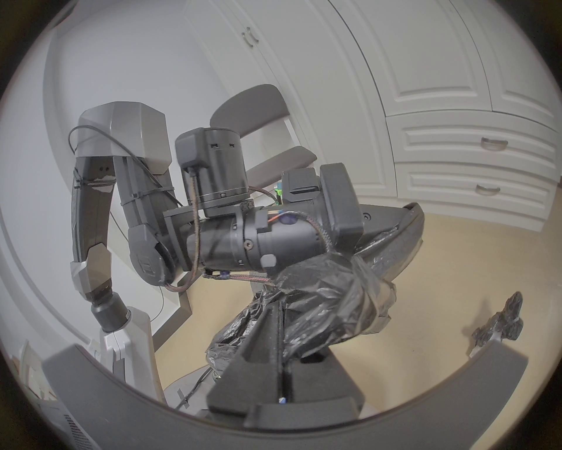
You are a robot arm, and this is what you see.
[request] Tell me which of the spot at (382, 331) and the spot at (367, 99) sits nearer to the lens.
[reply] I'd say the spot at (382, 331).
[request] Ranking the spot at (360, 347) and the spot at (203, 308) by distance from the camera, which comes out farther?
[reply] Farther: the spot at (203, 308)
[request] Guess how far the spot at (252, 122) is from the lens. In centimeters, please.
[reply] Depth: 63.8 centimetres.
